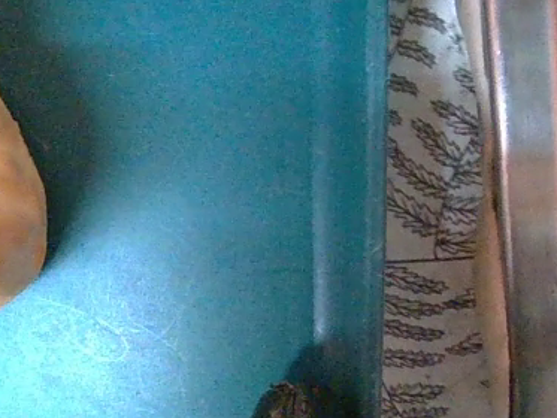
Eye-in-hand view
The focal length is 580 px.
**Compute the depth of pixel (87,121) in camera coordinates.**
0.098 m

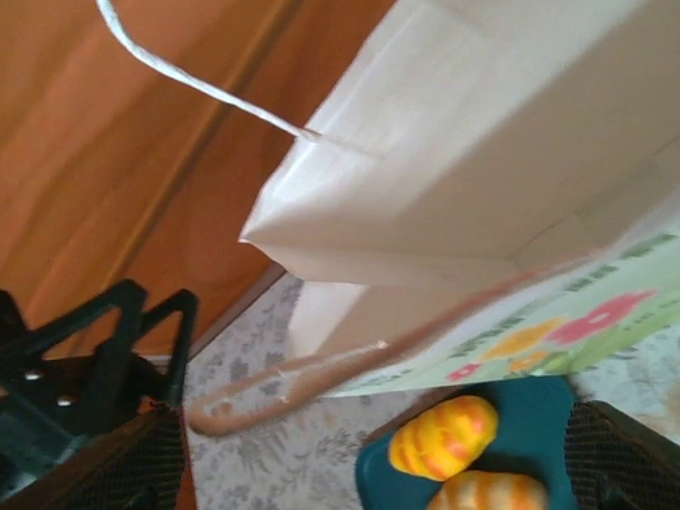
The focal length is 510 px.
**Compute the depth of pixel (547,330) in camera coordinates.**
0.260 m

